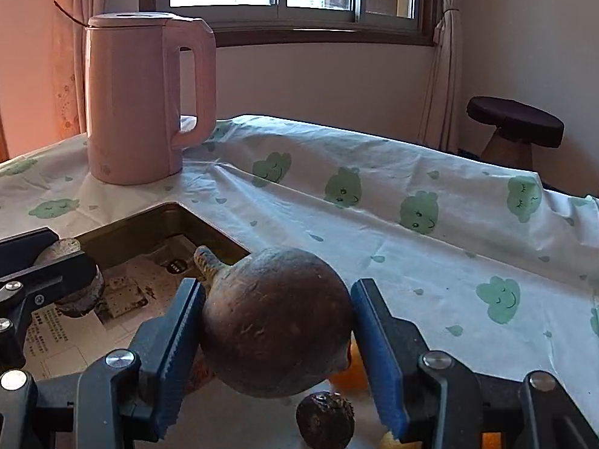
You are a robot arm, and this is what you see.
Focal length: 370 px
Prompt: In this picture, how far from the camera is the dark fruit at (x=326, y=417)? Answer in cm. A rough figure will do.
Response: It's roughly 17 cm from the lens.

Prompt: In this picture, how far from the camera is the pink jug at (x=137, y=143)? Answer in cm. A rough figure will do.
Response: It's roughly 45 cm from the lens.

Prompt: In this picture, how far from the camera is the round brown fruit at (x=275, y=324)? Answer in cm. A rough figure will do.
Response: It's roughly 9 cm from the lens.

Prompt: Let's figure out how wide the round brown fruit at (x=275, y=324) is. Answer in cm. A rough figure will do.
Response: About 4 cm, judging by the image.

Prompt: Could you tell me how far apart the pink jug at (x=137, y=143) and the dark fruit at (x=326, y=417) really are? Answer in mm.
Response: Close to 387 mm.

